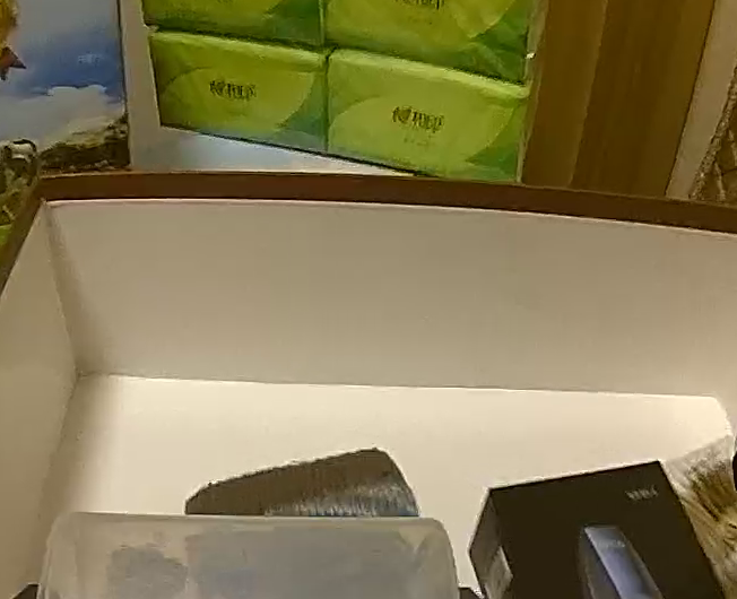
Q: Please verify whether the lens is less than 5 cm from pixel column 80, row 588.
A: no
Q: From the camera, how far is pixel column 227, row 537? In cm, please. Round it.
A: about 13 cm
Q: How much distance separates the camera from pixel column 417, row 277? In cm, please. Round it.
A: about 37 cm
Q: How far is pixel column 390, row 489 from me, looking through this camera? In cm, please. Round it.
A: about 32 cm
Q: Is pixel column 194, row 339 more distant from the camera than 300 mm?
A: yes
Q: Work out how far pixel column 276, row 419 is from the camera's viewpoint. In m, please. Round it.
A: about 0.38 m
